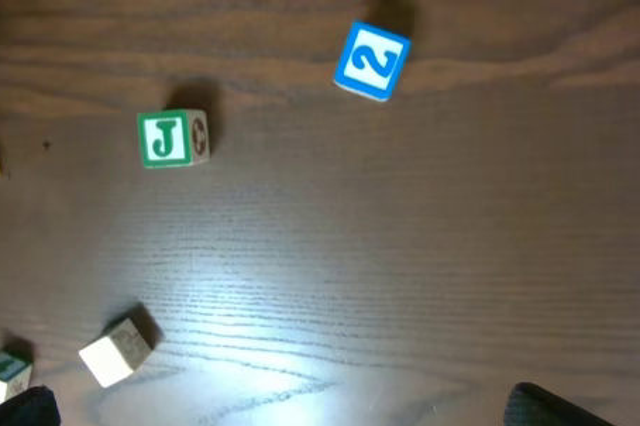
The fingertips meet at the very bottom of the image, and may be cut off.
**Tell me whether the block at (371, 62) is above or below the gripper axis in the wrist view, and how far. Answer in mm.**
63 millimeters up

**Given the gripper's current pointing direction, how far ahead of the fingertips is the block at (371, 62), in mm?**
167 millimeters

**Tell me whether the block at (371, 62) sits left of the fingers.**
Nope

